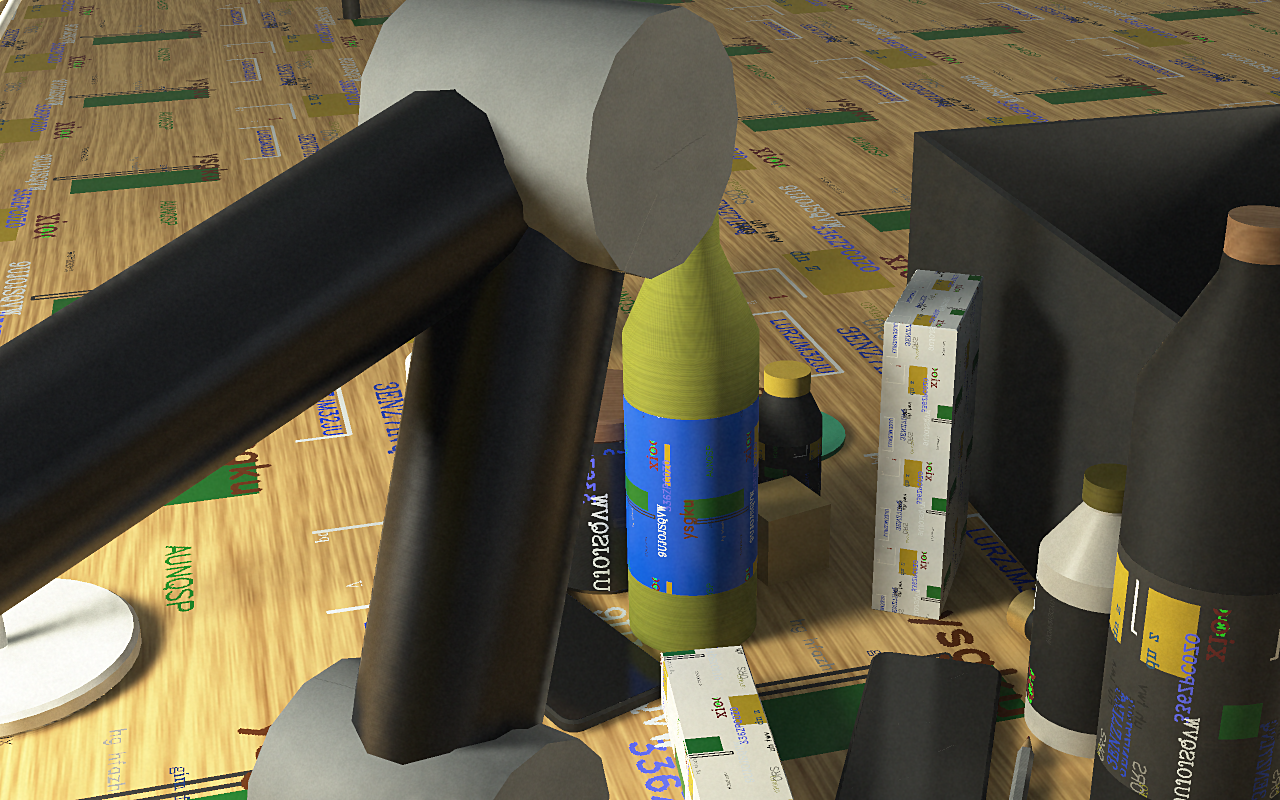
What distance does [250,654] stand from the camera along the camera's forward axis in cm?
97.6

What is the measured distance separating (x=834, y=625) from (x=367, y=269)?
0.544 metres

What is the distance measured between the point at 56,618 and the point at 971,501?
0.588 m

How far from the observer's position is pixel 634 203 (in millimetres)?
540

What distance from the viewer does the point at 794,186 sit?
1.790 metres

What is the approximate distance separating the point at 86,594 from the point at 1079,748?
0.585 metres

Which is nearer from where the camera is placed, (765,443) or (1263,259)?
(1263,259)

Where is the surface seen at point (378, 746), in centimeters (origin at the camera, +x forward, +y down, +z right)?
(57.3, 11.9, -9.0)

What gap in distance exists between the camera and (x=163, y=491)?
51.0 cm

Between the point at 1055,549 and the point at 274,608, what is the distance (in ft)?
1.541

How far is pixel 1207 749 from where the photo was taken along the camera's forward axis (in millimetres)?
753

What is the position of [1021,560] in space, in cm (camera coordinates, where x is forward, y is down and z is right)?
(105.3, 10.1, 24.0)

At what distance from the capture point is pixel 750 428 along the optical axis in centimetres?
92.5

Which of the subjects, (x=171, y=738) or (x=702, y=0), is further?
(x=702, y=0)

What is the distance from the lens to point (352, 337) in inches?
20.55

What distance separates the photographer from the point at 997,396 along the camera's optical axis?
3.491 feet

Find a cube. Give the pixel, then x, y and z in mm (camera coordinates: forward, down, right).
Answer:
(791, 531), at (1027, 81, 93)

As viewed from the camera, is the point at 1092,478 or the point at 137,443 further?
the point at 1092,478

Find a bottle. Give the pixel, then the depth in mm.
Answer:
(692,455), 912 mm
